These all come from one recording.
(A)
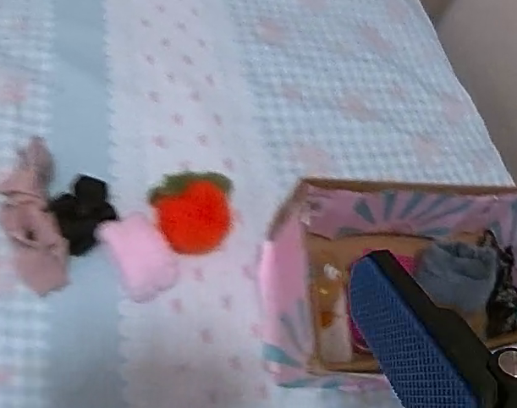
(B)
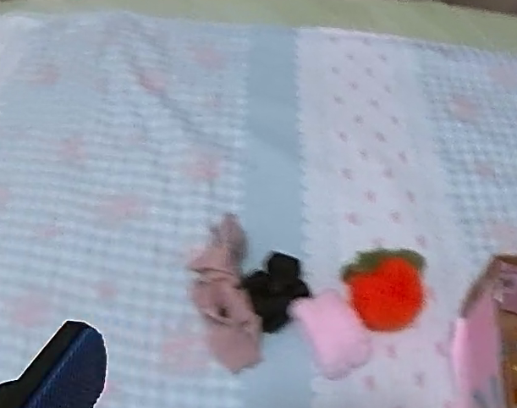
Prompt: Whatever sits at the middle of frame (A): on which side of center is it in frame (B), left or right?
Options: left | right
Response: right

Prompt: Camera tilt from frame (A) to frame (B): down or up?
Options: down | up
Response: up

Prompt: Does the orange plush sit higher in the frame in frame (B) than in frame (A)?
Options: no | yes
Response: no

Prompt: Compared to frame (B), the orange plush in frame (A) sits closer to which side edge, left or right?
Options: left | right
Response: left

